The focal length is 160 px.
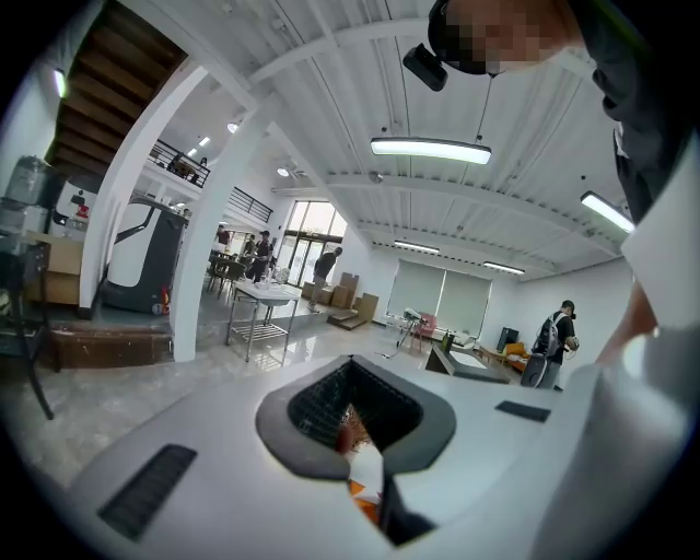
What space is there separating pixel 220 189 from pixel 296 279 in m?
4.45

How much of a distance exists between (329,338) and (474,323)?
170.59 inches

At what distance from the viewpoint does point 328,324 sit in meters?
3.97

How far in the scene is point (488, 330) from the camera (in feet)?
13.14

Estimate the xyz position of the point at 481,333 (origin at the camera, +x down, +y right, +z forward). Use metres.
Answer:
(1.748, 4.067, 4.074)

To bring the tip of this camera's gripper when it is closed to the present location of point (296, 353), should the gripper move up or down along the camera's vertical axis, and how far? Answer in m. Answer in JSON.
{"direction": "down", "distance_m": 1.029}

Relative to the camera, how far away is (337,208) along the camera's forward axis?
3283 millimetres

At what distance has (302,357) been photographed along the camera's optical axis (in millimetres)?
2063

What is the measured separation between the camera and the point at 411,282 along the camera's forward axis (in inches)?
187.54

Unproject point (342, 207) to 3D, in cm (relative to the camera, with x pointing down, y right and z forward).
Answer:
(-142.4, -11.4, 325.7)

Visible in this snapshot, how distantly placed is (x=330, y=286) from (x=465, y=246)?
4073mm

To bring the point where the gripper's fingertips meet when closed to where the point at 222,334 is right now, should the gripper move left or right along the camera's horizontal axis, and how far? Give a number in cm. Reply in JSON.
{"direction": "left", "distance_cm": 148.4}

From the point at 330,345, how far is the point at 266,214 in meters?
4.98

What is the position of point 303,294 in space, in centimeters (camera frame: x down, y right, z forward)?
(60.9, -144.8, 518.7)

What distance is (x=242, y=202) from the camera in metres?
4.67

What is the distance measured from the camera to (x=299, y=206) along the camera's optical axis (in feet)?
17.75

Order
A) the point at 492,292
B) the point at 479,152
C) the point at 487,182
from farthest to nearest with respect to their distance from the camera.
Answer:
the point at 492,292 → the point at 487,182 → the point at 479,152

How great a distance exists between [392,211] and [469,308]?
3721 millimetres

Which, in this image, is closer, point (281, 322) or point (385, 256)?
point (281, 322)

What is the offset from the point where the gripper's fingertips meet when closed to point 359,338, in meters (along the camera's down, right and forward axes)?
(1.329, 0.232, 3.381)

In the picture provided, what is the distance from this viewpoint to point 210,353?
52.35 inches

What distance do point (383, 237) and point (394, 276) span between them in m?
1.20

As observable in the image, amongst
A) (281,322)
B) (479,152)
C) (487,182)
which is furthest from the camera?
(281,322)

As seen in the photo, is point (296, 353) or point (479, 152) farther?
point (296, 353)

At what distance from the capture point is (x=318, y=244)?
5263mm

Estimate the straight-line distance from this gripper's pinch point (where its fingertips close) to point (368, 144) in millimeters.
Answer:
2336
